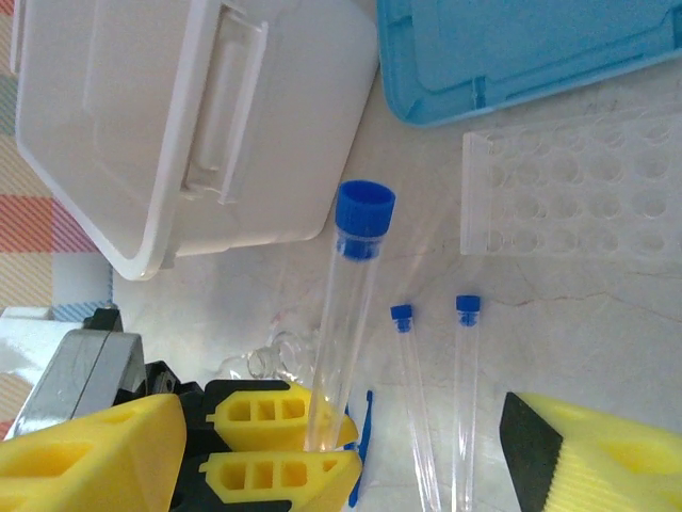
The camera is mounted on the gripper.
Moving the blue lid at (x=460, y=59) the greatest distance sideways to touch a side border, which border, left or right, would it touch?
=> left
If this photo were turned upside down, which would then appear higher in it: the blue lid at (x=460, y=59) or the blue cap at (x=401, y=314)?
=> the blue cap
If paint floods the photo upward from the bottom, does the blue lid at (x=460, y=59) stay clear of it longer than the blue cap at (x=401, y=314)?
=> yes
